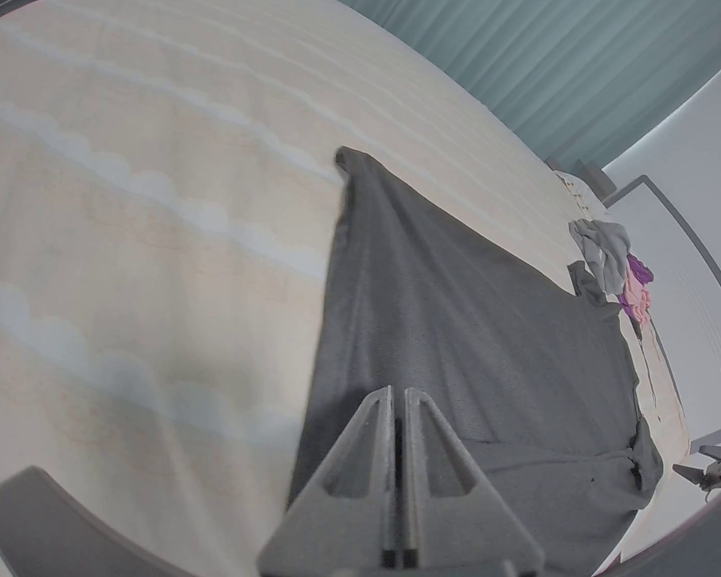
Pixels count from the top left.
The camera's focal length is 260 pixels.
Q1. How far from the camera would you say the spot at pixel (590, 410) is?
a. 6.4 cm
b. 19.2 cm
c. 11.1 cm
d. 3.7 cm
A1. b

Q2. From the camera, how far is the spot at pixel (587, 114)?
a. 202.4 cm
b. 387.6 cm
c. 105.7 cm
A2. c

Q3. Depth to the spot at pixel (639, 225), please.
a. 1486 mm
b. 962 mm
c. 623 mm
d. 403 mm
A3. b

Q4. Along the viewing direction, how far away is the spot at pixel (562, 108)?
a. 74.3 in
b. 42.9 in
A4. b

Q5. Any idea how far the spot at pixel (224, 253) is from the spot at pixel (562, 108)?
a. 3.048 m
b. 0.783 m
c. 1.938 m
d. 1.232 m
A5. c

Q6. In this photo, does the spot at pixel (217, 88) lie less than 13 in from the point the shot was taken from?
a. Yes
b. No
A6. a

